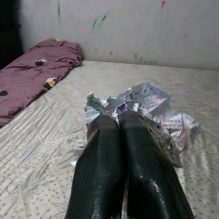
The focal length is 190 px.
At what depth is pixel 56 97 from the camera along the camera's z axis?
0.937 meters

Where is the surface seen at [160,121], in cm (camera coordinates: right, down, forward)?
(3.7, 0.9, 13.6)

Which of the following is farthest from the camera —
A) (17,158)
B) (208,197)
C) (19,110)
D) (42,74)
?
(42,74)

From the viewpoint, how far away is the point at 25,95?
913 millimetres

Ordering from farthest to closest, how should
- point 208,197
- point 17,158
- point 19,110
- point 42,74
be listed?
point 42,74, point 19,110, point 17,158, point 208,197

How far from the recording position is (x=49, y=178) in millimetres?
534

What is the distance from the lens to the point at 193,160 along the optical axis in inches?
23.22

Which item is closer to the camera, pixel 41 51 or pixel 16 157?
pixel 16 157

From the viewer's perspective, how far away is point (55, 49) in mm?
1319

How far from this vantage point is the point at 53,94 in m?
0.965

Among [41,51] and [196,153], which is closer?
[196,153]

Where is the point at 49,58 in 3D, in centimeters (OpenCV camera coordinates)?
(-41.9, -35.4, 125.8)

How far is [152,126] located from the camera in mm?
129

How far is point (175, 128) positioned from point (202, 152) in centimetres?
57.6

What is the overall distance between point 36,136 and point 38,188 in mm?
232

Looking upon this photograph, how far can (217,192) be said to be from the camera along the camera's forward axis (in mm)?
501

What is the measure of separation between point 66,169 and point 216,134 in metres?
0.547

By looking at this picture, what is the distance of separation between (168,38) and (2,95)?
41.29 inches

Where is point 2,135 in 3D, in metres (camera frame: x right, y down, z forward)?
(-0.414, 0.102, 0.697)

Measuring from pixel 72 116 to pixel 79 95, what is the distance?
179 millimetres

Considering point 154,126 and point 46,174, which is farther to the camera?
point 46,174

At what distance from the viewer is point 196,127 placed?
133 millimetres

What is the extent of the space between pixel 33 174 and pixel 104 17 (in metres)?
1.092
